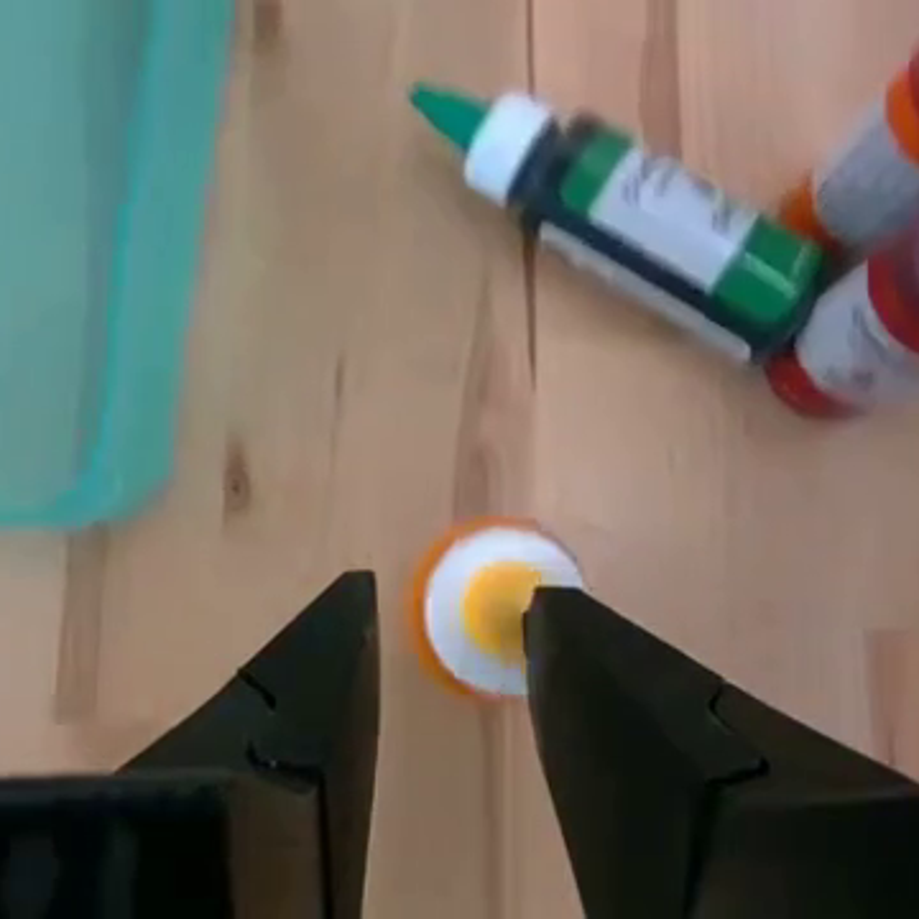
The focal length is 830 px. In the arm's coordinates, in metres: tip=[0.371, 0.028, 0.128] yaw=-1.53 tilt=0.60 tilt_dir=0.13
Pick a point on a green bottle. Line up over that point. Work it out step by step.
Green bottle: at (636, 218)
Going straight down, the gripper lands at: (450, 646)
Offset right in the image ≈ 0.048 m
Offset up in the image ≈ 0.103 m
Image right, in the arm's axes = (cos(yaw), sin(yaw)) = (cos(-1.53), sin(-1.53)) = (0.041, -0.999)
Image up, in the arm's axes = (-sin(yaw), cos(yaw)) = (0.999, 0.041)
Move = offset right · image right + offset up · image up = 0.048 · (0.041, -0.999) + 0.103 · (0.999, 0.041) = (0.105, -0.044) m
Target = tip + move = (0.371, 0.028) + (0.105, -0.044) = (0.476, -0.016) m
Length of the move = √(0.105² + (-0.044)²) = 0.114 m
Lined up to begin with (within 0.02 m)? 0.114 ≥ 0.02, so no
